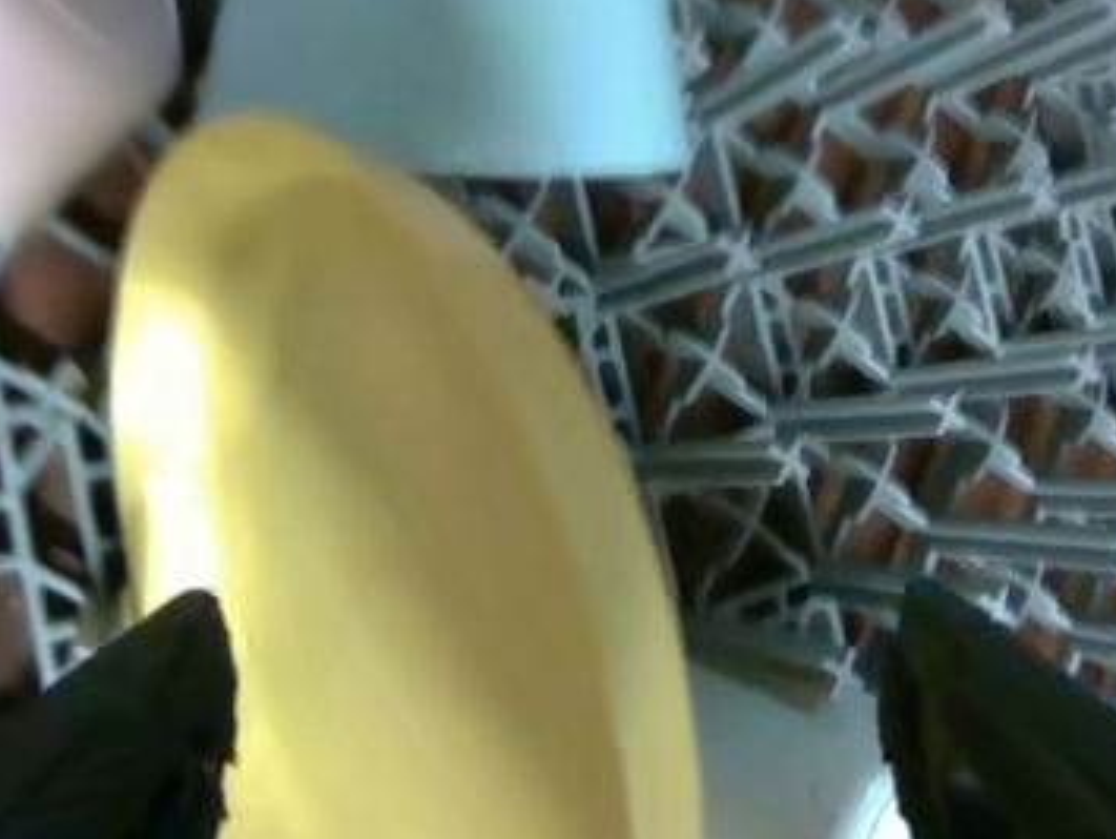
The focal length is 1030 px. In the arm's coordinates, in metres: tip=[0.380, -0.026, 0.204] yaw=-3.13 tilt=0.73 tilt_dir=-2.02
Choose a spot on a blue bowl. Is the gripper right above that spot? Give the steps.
Blue bowl: at (442, 52)
Where the gripper would land: (271, 568)
Error right in the picture ≈ 0.012 m
Error up in the picture ≈ 0.103 m
Picture right, in the arm's axes = (cos(yaw), sin(yaw)) = (cos(-3.13), sin(-3.13)) = (-1.000, -0.012)
Picture up, in the arm's axes = (-sin(yaw), cos(yaw)) = (0.012, -1.000)
Move = error right · picture right + error up · picture up = 0.012 · (-1.000, -0.012) + 0.103 · (0.012, -1.000) = (-0.011, -0.103) m
Target = tip + move = (0.380, -0.026) + (-0.011, -0.103) = (0.369, -0.129) m
Distance to move = √((-0.011)² + (-0.103)²) = 0.104 m
Lined up (within 0.02 m)? 0.104 ≥ 0.02, so no
